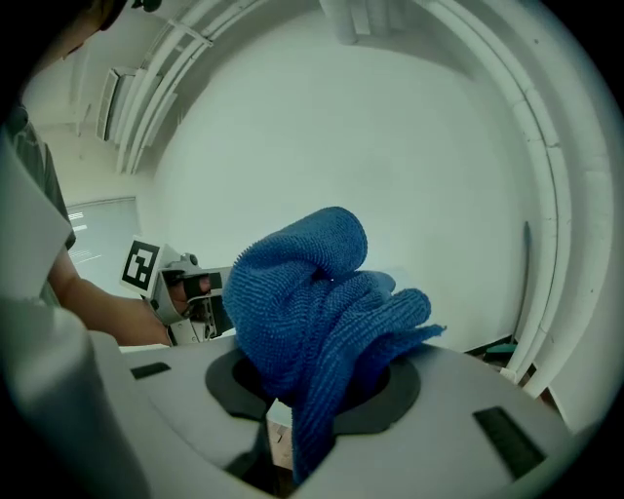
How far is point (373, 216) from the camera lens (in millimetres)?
618

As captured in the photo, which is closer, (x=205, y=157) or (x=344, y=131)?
(x=344, y=131)

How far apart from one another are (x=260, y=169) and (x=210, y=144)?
1.961 ft

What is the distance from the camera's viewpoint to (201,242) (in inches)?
43.83

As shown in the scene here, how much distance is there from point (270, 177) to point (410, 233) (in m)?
0.754

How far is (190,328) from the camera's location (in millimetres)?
151

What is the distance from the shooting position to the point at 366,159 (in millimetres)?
563

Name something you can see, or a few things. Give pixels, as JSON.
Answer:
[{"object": "cloth", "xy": [322, 323]}]

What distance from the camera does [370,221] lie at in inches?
24.76

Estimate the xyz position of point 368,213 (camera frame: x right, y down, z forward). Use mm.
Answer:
(243, -156, 624)

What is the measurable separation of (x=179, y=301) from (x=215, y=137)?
4.006 ft

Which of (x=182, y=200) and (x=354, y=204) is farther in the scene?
(x=182, y=200)

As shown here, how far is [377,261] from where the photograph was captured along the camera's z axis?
0.657 metres

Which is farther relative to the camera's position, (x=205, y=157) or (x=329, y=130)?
(x=205, y=157)

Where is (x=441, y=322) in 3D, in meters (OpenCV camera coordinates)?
(0.684, 0.393, 0.593)

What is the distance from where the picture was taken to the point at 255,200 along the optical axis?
31.94 inches

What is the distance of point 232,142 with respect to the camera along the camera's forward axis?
77.0 cm

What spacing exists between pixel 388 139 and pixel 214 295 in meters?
0.772
